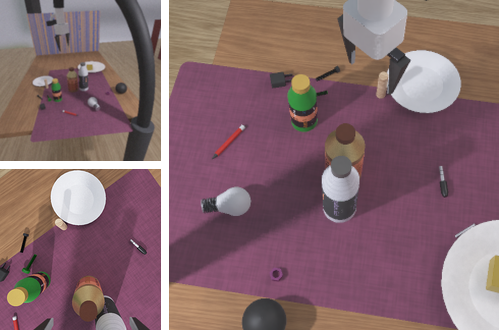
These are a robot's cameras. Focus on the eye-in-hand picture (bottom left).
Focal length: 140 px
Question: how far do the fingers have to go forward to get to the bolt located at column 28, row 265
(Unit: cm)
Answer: Approx. 23.4 centimetres

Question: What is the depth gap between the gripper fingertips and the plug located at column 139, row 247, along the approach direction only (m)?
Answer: Approx. 0.246 metres

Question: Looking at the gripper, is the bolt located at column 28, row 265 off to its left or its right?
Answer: Left

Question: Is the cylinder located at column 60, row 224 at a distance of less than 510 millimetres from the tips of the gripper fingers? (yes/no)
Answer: Yes

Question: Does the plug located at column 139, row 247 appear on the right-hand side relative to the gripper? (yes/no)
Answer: Yes

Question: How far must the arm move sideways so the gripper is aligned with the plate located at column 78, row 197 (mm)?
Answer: Left: 40 millimetres

